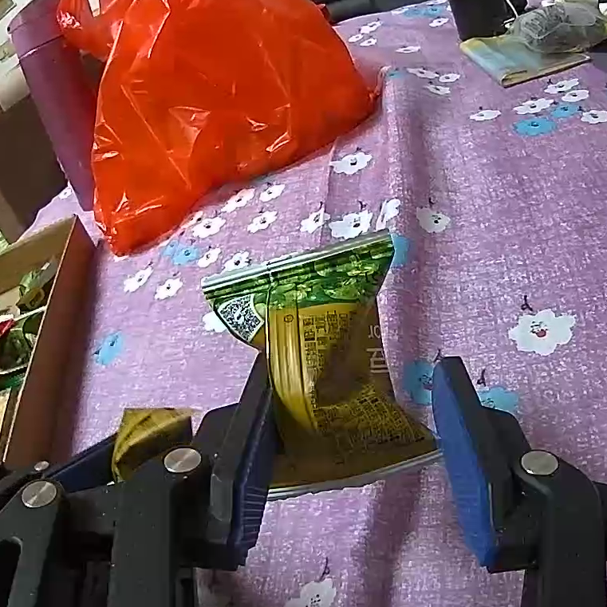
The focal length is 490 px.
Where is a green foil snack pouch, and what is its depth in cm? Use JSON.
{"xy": [306, 306], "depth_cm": 11.8}
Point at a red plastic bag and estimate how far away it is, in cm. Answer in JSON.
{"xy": [226, 79], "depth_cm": 33.5}
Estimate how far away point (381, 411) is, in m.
0.114
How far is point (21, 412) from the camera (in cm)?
20.8
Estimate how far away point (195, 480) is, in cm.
7.3
